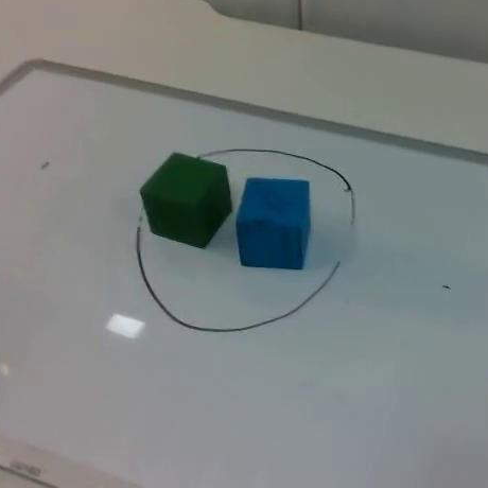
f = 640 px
need width of the blue cube located at 274,212
=> 5 centimetres
what is distance of the green cube located at 187,195 to the camera
=> 48 centimetres
camera to the blue cube located at 274,212 distance pls
=> 46 centimetres
